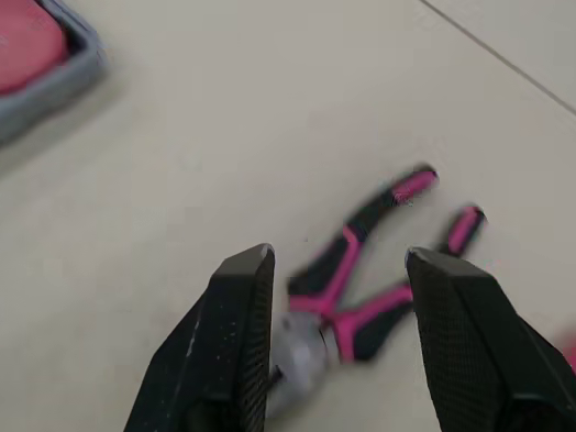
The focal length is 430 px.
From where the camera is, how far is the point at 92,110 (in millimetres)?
210

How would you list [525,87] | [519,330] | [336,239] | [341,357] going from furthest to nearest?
[525,87], [336,239], [341,357], [519,330]

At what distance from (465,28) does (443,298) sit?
0.255 m

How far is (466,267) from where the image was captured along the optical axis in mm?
78

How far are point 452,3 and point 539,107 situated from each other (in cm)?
9.1

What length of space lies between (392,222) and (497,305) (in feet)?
0.469

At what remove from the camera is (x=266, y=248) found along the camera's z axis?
9.6 centimetres

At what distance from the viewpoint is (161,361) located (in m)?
0.063

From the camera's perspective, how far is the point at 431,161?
0.224 m

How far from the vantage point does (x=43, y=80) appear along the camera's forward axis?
18.8 cm

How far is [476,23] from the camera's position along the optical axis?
27.7cm

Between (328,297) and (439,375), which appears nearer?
(439,375)

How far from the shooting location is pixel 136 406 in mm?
58

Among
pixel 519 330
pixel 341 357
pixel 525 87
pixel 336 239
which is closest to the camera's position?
pixel 519 330

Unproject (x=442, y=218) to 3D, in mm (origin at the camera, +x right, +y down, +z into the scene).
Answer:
(77, 1, 212)

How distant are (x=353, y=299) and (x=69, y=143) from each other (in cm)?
14.8

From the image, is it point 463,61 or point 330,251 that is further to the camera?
point 463,61

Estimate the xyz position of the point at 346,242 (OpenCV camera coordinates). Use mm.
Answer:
(26, 12, 188)

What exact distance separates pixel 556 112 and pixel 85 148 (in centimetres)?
26.3

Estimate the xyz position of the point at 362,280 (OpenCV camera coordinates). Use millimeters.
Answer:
(34, 30, 194)

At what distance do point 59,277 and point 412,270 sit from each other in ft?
0.481

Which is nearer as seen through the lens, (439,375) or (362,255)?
(439,375)

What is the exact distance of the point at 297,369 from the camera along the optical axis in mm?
160
